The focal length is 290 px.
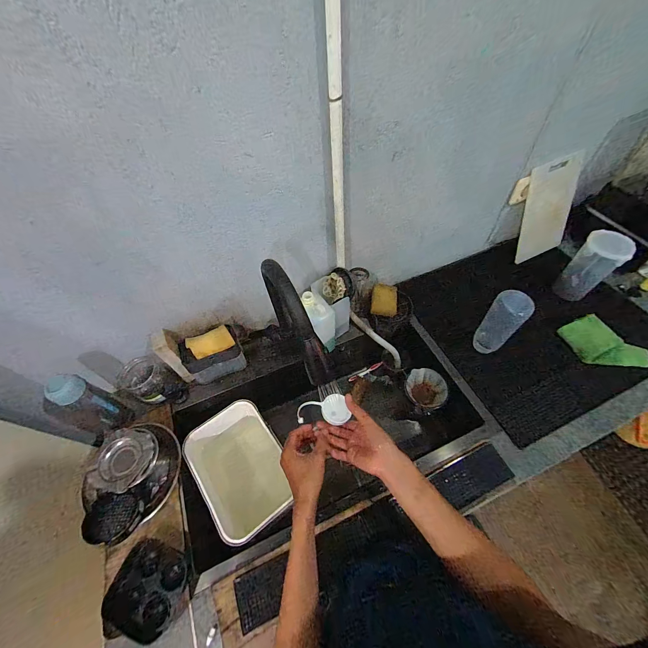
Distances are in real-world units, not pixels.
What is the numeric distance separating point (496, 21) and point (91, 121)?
2.250ft

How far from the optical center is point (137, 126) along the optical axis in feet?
1.34

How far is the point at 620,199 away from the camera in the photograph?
3.097 ft

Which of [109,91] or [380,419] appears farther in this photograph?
[380,419]

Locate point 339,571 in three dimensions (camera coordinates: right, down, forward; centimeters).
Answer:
(3.0, 48.8, 58.2)

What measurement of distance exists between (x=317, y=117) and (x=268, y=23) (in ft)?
0.43

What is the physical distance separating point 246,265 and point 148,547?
61.0cm

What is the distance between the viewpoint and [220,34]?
0.37 meters

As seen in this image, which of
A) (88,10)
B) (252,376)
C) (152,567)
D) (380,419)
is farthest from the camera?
(380,419)

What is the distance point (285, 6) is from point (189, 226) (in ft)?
1.14

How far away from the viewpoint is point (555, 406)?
0.86 m

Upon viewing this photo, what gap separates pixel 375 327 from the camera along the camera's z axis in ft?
2.95

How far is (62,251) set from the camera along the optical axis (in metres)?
0.51

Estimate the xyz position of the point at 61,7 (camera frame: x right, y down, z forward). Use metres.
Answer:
(-0.277, -0.334, 0.311)

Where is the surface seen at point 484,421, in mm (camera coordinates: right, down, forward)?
(395, 238, 723)

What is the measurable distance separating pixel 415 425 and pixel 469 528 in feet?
1.56

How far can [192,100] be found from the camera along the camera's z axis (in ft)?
1.34

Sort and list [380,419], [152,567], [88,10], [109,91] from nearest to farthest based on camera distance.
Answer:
[88,10]
[109,91]
[152,567]
[380,419]

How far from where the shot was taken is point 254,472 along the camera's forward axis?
2.799 feet

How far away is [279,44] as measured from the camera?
405 millimetres

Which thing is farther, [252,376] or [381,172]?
[252,376]

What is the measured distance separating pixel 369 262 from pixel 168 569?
824mm

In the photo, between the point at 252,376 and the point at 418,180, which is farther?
the point at 252,376
